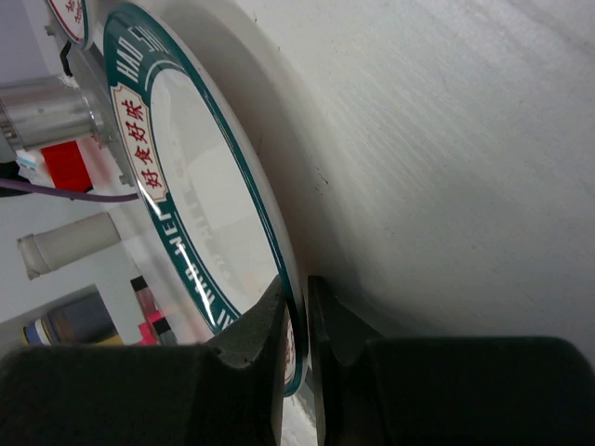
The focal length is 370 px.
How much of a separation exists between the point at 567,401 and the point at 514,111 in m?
0.049

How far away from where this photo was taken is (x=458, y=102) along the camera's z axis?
7.0 cm

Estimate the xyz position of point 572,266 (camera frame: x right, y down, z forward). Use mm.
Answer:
(48, 7, 64)

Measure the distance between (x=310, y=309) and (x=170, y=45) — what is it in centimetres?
9.6

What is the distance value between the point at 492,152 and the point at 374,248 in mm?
47

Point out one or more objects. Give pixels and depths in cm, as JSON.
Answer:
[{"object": "teal-lettered plate", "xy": [214, 214], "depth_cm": 20.6}]

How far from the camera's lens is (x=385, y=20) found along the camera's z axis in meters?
0.076

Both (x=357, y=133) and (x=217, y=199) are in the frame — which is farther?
(x=217, y=199)

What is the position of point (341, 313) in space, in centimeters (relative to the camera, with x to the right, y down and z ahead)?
(1.1, 2.4, 9.9)

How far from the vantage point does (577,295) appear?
2.57 inches

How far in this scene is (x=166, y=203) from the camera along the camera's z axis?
0.251 m

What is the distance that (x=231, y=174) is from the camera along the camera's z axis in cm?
16.4

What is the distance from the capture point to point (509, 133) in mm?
64

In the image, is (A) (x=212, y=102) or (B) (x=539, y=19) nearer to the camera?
(B) (x=539, y=19)

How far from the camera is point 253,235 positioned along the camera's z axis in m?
0.172

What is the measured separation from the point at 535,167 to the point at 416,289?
0.156 feet

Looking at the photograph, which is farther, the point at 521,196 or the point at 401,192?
the point at 401,192

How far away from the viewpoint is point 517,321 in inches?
3.06
